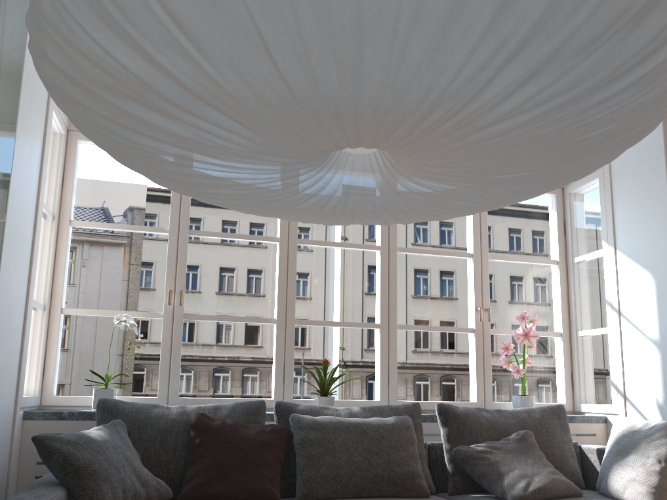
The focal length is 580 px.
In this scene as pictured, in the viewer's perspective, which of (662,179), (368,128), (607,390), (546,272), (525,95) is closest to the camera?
(525,95)

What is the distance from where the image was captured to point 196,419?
8.93 feet

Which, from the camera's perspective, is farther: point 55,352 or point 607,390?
point 607,390

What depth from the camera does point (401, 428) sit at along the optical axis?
290 cm

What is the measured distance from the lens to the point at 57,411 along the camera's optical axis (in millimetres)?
2956

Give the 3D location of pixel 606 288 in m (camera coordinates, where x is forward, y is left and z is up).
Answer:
(3.84, -1.81, -0.25)

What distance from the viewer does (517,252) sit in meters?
52.4

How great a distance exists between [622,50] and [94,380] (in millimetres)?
60791

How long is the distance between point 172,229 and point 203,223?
190 ft

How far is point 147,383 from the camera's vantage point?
5661 cm

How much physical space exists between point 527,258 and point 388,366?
134cm

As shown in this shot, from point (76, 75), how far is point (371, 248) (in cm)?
290

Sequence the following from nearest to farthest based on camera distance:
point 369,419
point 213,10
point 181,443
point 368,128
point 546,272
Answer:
point 213,10
point 368,128
point 181,443
point 369,419
point 546,272

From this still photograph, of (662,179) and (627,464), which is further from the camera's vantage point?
(662,179)

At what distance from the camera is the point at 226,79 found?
40.7 inches

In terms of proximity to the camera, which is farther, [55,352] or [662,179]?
[662,179]

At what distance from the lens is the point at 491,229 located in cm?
5342

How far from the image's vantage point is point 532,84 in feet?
3.42

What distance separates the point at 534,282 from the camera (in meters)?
51.4

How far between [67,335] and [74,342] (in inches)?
39.4

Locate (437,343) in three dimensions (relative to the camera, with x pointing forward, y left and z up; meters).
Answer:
(52.29, -9.49, -8.47)

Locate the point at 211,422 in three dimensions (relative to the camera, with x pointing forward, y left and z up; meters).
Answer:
(2.72, 0.58, -0.82)

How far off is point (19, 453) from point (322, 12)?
9.33ft
